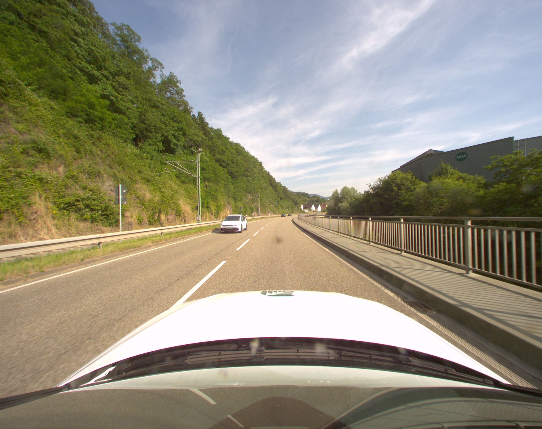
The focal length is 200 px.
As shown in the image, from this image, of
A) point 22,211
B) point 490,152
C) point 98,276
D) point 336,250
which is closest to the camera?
point 98,276

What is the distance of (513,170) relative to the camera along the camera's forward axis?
25.8 metres

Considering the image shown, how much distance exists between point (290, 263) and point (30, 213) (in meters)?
17.0

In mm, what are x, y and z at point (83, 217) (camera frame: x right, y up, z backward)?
(-15584, -298, -16510)

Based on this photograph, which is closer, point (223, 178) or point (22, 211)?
point (22, 211)

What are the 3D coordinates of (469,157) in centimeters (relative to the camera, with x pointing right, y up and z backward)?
(4171, 1180, -4336)

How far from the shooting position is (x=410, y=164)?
5702 centimetres

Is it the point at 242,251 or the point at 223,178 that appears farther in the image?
the point at 223,178

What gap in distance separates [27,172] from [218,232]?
1290cm

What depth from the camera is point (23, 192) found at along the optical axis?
12.3 m

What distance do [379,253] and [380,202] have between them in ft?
173

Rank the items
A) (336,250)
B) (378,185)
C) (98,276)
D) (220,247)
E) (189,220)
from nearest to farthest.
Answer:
1. (98,276)
2. (336,250)
3. (220,247)
4. (189,220)
5. (378,185)

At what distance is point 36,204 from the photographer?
11.7 m

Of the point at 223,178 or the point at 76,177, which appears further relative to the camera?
the point at 223,178

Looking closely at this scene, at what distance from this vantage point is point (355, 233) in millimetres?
10587

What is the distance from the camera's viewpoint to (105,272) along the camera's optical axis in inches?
220

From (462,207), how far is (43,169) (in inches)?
1746

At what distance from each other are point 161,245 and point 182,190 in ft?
95.8

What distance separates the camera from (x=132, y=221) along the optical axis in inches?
848

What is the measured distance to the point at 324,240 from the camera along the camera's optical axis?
36.0ft

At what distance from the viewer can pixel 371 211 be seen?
5645 cm

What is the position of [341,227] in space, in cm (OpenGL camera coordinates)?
(423, -89, -1286)

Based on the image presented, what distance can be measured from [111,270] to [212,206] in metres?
42.0
